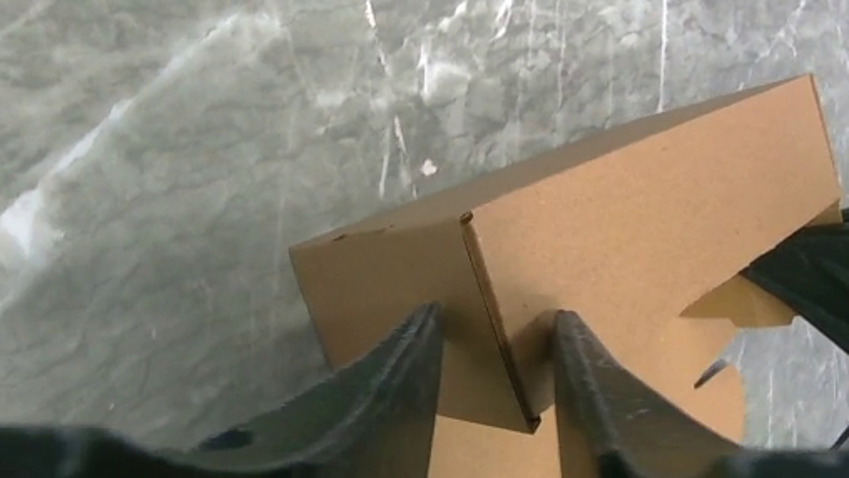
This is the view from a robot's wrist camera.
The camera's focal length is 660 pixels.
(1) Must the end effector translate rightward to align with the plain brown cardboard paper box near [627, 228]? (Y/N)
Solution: Y.
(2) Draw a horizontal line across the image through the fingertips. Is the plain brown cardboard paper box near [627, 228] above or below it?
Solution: Above.
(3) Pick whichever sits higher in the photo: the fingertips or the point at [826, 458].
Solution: The fingertips.
